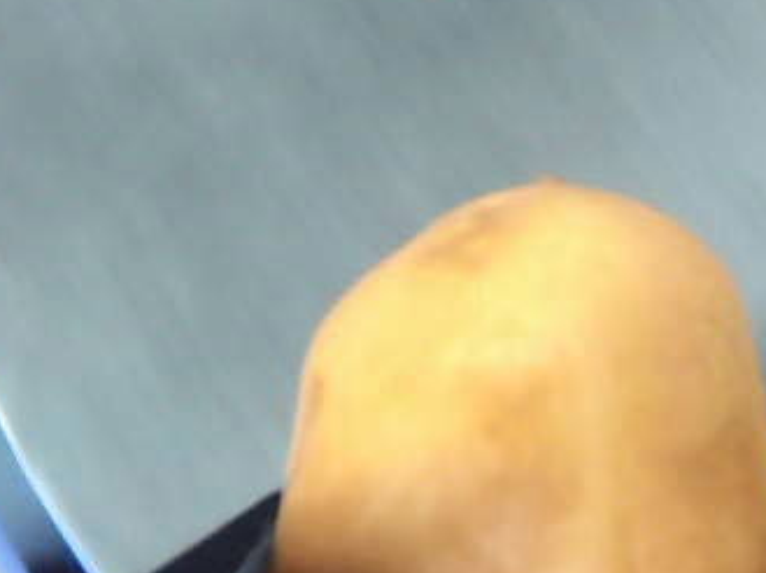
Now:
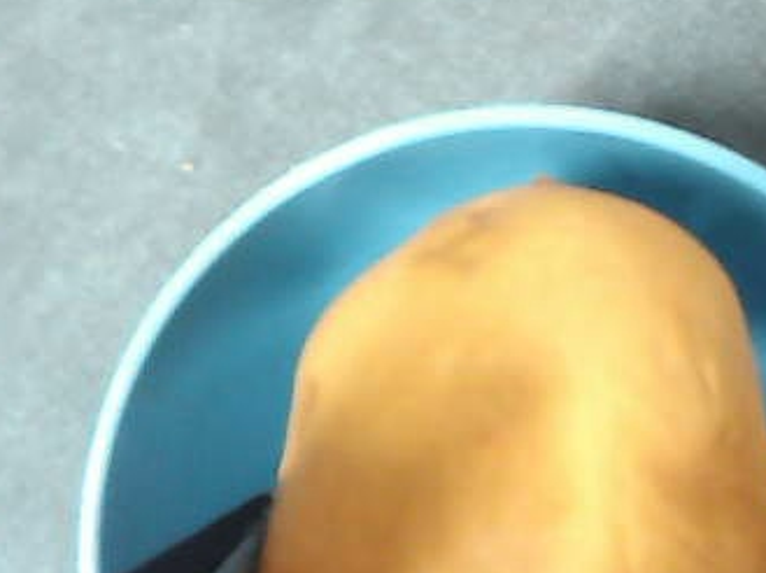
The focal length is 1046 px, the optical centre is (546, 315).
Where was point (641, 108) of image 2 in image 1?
hidden
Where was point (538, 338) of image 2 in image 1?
moved
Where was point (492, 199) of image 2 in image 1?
moved
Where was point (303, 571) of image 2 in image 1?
moved
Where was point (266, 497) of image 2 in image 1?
on the gripper
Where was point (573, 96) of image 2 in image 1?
hidden
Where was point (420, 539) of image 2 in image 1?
moved
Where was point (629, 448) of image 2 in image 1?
moved
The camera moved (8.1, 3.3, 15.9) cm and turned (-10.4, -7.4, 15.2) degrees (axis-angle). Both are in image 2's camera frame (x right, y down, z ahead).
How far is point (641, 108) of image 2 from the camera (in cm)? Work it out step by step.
Match in image 1: hidden, so can't triangulate
Depth by eye ≈ 18.6 cm
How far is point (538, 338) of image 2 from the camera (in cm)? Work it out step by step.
Match in image 1: it moved, so can't triangulate
Depth by eye ≈ 10.1 cm
